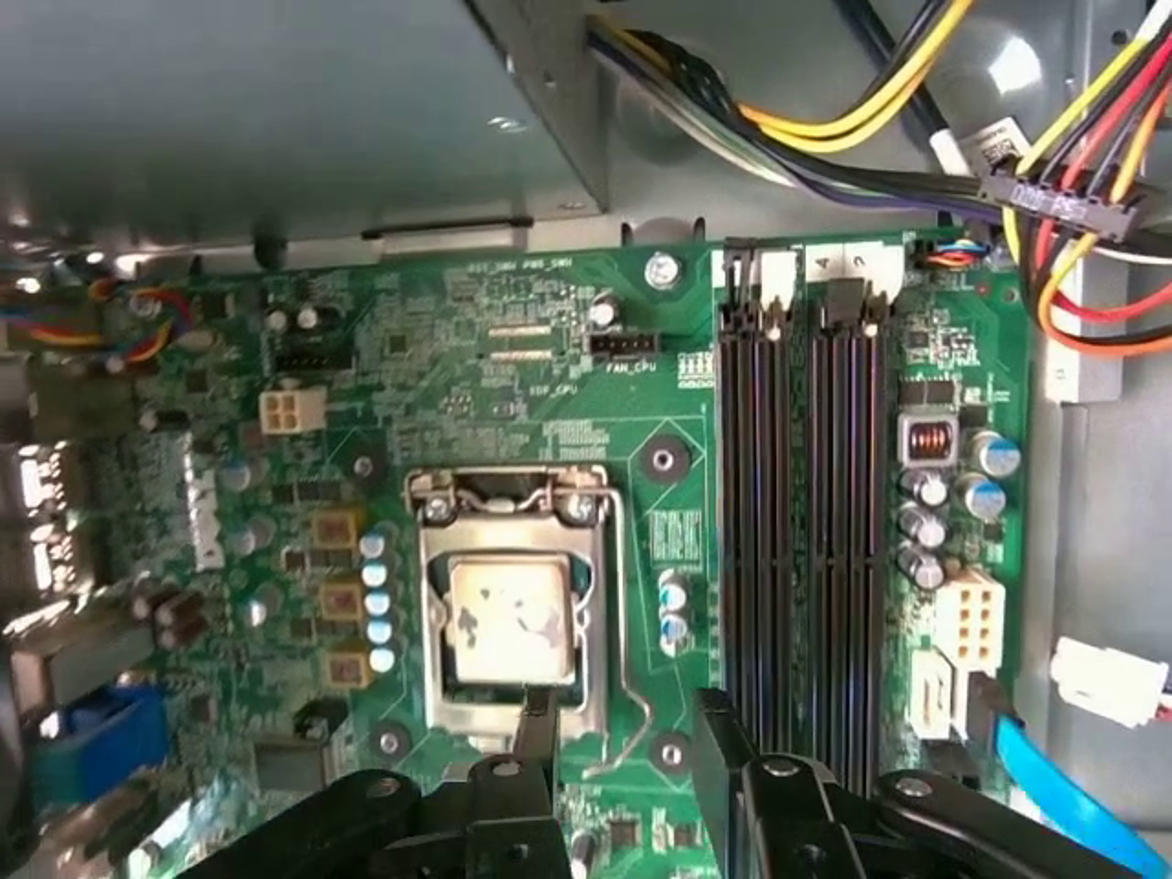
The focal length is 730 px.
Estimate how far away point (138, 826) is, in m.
0.20
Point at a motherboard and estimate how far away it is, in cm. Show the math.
Location: (412, 489)
Endpoints: (110, 588), (1022, 545)
Apparent size = √((1022 - 110)² + (588 - 545)²) = 913 px
True size ≈ 22.8 cm
Depth = focal length · true size / apparent size = 730 · 22.8 / 913 = 18.2 cm
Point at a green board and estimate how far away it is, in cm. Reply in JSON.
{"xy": [453, 383], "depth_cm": 17.2}
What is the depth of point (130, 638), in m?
0.18
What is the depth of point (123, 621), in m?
0.18
